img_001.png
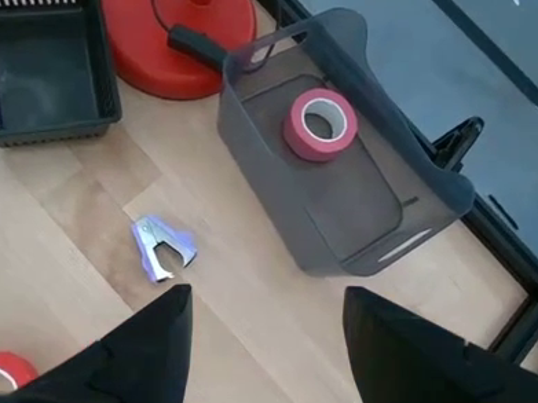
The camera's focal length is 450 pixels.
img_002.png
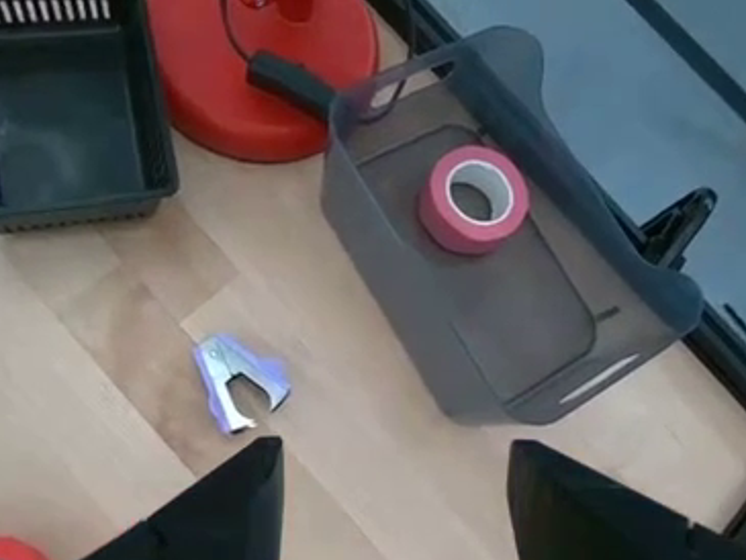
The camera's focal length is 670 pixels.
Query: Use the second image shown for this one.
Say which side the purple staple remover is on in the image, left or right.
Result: left
